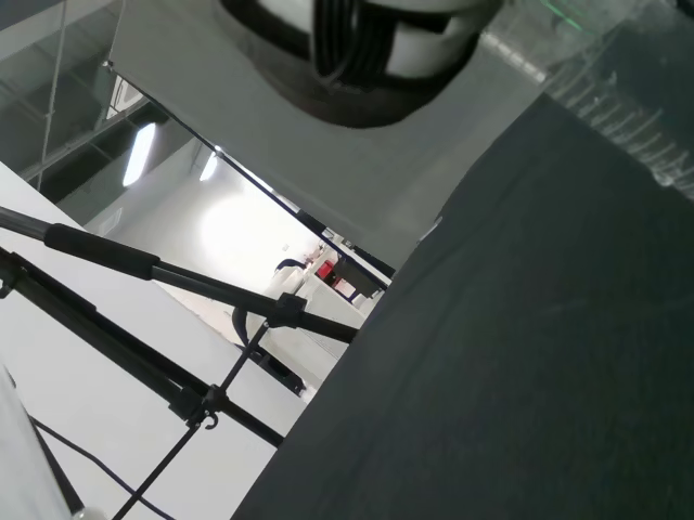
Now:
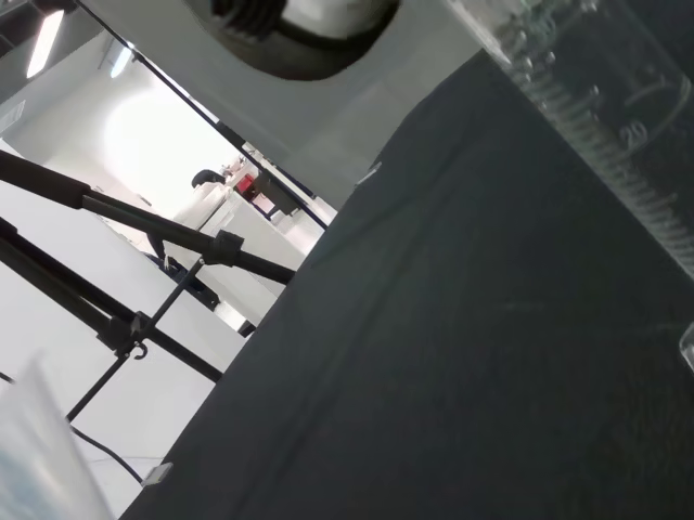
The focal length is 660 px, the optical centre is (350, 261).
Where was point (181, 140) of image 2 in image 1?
[265, 233]
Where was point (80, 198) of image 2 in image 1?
[150, 269]
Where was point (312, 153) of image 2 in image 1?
[386, 228]
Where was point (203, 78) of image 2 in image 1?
[277, 165]
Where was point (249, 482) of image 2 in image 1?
out of view
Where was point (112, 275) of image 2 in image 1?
[199, 362]
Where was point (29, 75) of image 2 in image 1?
[126, 184]
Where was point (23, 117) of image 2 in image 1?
[121, 223]
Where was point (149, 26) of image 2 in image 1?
[226, 122]
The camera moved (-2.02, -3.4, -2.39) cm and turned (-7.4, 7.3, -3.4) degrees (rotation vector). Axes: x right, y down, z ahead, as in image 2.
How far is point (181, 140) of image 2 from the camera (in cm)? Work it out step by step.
In image 1: (265, 233)
Lens distortion: small
Without the rotation = (265, 233) rotated by (7.4, -7.3, 3.4) degrees = (180, 137)
Disparity in y = 137 - 140 = -3 px, too small to triangulate
Estimated depth: about 743.4 cm
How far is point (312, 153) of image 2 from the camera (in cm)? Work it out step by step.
In image 1: (386, 228)
Lens distortion: small
Without the rotation = (386, 228) rotated by (7.4, -7.3, 3.4) degrees = (306, 141)
Disparity in y = 141 - 153 = -12 px
Pixels from centre = 141 - 261 = -120 px
Depth = (focal length * move down - pixels from centre * move ahead) / disparity = (660 * (-3.4) - (-120) * (-2.39)) / (-12) = (-2244 - 286.8) / (-12) = -2530.8 / (-12) = 210.9 cm
